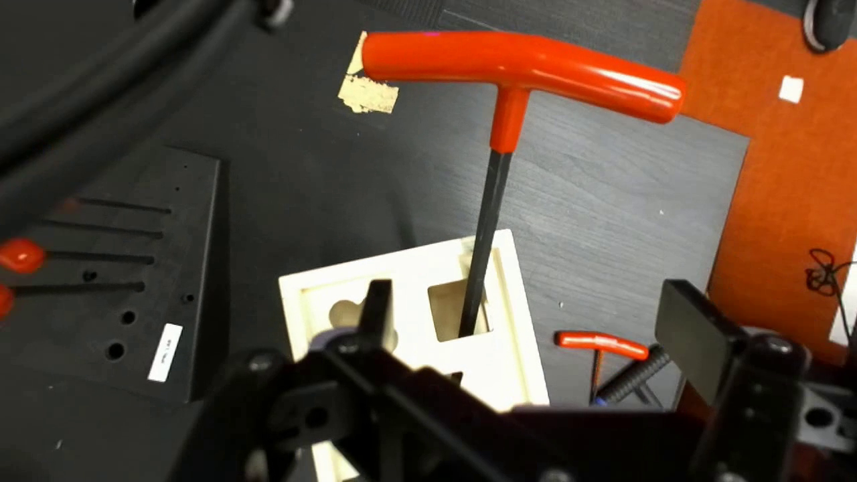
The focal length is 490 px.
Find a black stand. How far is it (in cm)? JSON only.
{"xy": [81, 335], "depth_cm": 36.9}
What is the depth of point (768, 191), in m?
1.22
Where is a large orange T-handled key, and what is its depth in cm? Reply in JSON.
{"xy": [522, 61], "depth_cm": 18.6}
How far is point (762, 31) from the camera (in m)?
1.24
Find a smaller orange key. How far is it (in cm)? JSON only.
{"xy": [602, 343], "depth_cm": 41.7}
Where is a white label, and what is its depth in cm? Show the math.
Location: (165, 352)
Endpoints: (155, 381), (175, 324)
Apparent size = √((175 - 155)² + (381 - 324)²) = 60 px
Physical size ≈ 4.3 cm
Distance from the camera = focal length × physical size / apparent size = 490 × 4.3 / 60 = 35.1 cm
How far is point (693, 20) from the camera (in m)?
1.23
